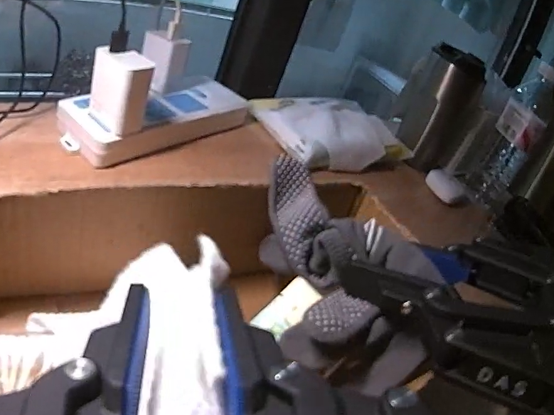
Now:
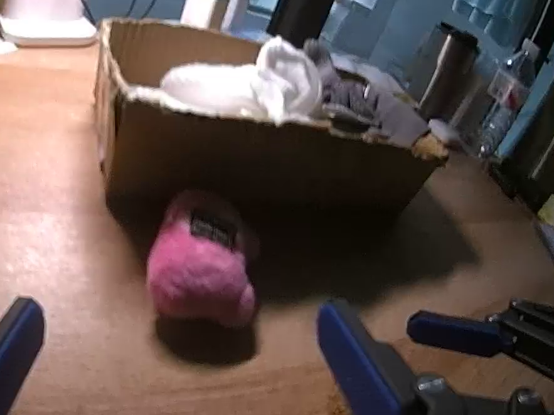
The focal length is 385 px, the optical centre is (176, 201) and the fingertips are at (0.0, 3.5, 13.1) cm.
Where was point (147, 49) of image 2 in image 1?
[4, 240]
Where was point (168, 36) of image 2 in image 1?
[35, 211]
